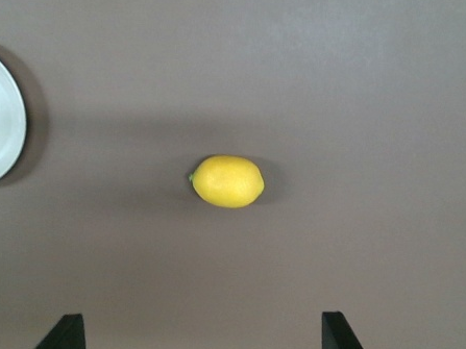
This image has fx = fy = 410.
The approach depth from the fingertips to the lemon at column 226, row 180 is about 31.2 centimeters.
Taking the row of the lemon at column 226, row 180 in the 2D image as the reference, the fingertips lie below it.
